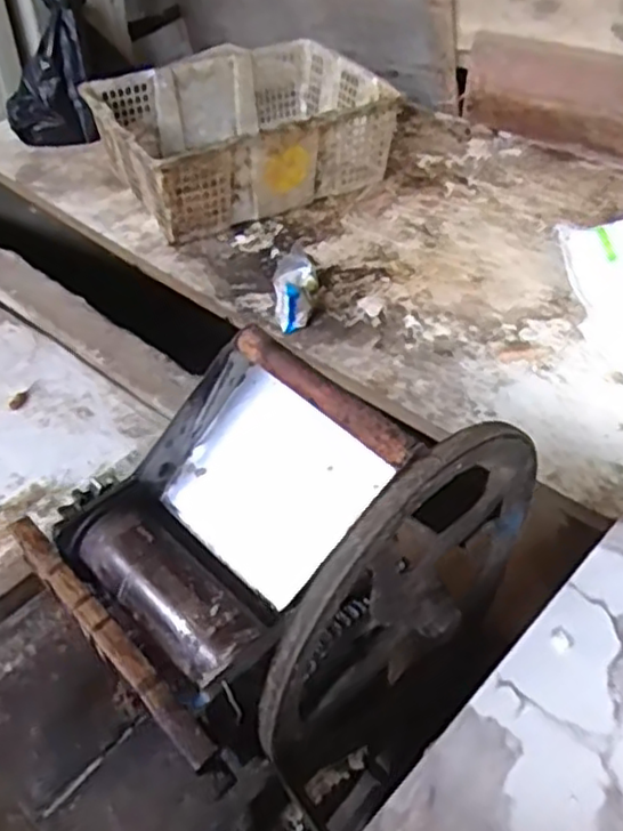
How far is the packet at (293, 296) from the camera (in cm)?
109.3
